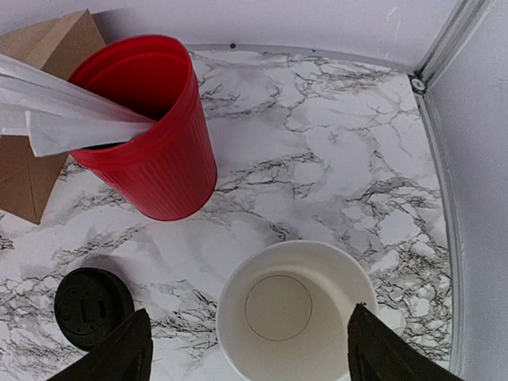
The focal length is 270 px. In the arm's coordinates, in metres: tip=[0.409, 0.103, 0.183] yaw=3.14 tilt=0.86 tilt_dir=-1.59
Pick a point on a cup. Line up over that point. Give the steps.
Cup: at (288, 302)
Where the gripper would land: (246, 310)
Gap right in the image ≈ 0.038 m
Gap up in the image ≈ 0.007 m
Image right, in the arm's axes = (cos(yaw), sin(yaw)) = (cos(3.14), sin(3.14)) = (-1.000, 0.002)
Image up, in the arm's axes = (-sin(yaw), cos(yaw)) = (-0.002, -1.000)
Move = gap right * image right + gap up * image up = 0.038 * (-1.000, 0.002) + 0.007 * (-0.002, -1.000) = (-0.038, -0.007) m
Goal = tip + move = (0.409, 0.103) + (-0.038, -0.007) = (0.371, 0.096) m
Distance to move = sqrt((-0.038)^2 + (-0.007)^2) = 0.039 m
Lined up already (within 0.02 m)? 0.039 >= 0.02, so no
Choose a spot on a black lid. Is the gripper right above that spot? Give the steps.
Black lid: at (94, 303)
Where the gripper would land: (246, 310)
Gap right in the image ≈ -0.147 m
Gap up in the image ≈ -0.003 m
Image right, in the arm's axes = (cos(yaw), sin(yaw)) = (cos(3.14), sin(3.14)) = (-1.000, 0.002)
Image up, in the arm's axes = (-sin(yaw), cos(yaw)) = (-0.002, -1.000)
Move = gap right * image right + gap up * image up = -0.147 * (-1.000, 0.002) + (-0.003) * (-0.002, -1.000) = (0.147, 0.003) m
Goal = tip + move = (0.409, 0.103) + (0.147, 0.003) = (0.556, 0.106) m
Distance to move = sqrt(0.147^2 + 0.003^2) = 0.147 m
Lined up (within 0.02 m)? 0.147 >= 0.02, so no
